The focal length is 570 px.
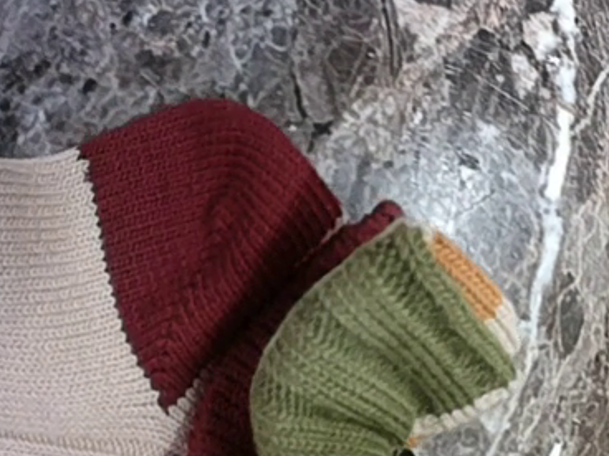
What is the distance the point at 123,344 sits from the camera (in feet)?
0.308

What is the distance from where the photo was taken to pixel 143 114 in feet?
0.340

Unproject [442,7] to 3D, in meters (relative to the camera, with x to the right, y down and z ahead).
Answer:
(0.032, -0.051, 0.122)

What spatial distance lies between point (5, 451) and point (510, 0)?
0.149m

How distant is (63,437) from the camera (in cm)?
9.0

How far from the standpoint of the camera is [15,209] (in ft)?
0.299

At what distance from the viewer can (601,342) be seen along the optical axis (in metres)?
0.126

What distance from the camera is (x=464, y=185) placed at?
0.392ft

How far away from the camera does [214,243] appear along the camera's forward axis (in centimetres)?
9.5

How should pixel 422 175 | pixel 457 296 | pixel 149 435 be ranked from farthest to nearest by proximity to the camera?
1. pixel 422 175
2. pixel 149 435
3. pixel 457 296

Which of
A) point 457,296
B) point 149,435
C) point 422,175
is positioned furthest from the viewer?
point 422,175

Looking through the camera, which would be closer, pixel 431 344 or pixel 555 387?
pixel 431 344

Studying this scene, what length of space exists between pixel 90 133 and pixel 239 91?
0.030m

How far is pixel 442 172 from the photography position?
0.388 ft

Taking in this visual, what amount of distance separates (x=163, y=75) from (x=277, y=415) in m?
0.067

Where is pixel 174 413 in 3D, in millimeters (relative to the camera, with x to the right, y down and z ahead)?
(-23, 33, 95)

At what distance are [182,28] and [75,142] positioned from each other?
3.1 cm

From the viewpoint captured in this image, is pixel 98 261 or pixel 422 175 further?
pixel 422 175

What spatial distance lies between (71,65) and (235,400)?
0.227ft

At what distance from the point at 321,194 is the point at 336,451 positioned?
0.139ft

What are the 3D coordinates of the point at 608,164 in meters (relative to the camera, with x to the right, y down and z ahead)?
(0.078, -0.015, 0.131)

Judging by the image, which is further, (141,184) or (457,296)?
(141,184)

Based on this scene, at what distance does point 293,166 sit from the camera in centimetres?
9.4
